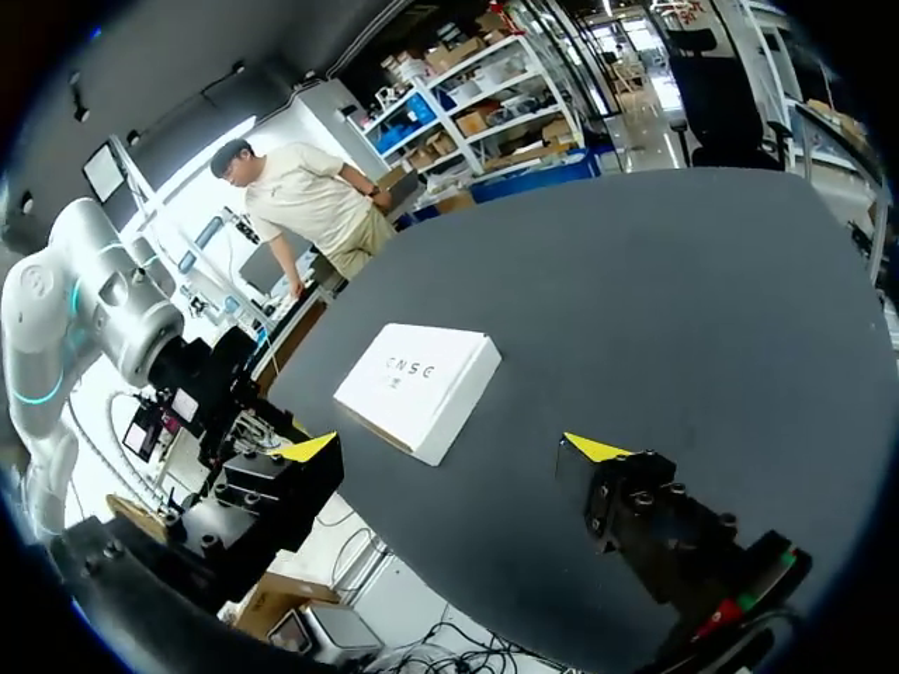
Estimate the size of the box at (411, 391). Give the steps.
True size ≈ 14.1 cm
Edges: (381, 436), (453, 329)
Size in the image = √((453 - 381)² + (436 - 329)²) = 129 px
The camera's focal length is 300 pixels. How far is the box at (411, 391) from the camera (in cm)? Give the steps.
Depth = focal length · true size / size in the image = 300 · 14.1 / 129 = 32.8 cm
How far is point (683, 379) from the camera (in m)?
0.190
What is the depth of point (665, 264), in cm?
27.0
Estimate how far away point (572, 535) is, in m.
0.165
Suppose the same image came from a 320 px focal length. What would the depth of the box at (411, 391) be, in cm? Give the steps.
Depth = focal length · true size / size in the image = 320 · 14.1 / 129 = 35.0 cm
